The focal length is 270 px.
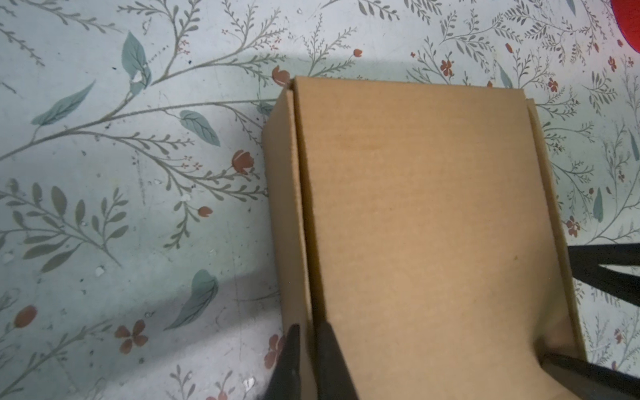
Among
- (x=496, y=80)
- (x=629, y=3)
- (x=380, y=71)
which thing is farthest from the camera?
(x=629, y=3)

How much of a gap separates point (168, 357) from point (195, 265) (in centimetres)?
3.8

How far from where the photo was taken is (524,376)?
0.139 m

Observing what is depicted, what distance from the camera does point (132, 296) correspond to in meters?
0.118

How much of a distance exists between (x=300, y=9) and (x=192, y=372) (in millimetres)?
194

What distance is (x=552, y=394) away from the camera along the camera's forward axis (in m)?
0.145

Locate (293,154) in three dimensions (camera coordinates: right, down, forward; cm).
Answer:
(-1.1, -1.7, 10.6)

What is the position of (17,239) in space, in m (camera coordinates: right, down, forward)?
(-0.121, 0.015, 0.103)

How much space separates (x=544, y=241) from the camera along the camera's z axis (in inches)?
6.11

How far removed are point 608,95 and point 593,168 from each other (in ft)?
0.312

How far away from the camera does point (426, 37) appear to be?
8.04 inches

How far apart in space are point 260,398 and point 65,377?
0.270ft

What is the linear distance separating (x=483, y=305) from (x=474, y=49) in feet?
0.639

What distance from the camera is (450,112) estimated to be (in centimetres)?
13.9

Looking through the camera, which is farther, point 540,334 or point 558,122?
point 558,122

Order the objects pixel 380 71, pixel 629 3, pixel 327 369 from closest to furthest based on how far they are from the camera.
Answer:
pixel 327 369 → pixel 380 71 → pixel 629 3

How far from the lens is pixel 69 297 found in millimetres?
109

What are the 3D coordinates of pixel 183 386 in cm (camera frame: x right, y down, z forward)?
(-6.2, 7.9, 12.4)

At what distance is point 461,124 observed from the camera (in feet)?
0.463

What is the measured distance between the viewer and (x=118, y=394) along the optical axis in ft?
0.374

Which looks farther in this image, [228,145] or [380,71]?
[380,71]

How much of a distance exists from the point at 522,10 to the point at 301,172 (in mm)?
298
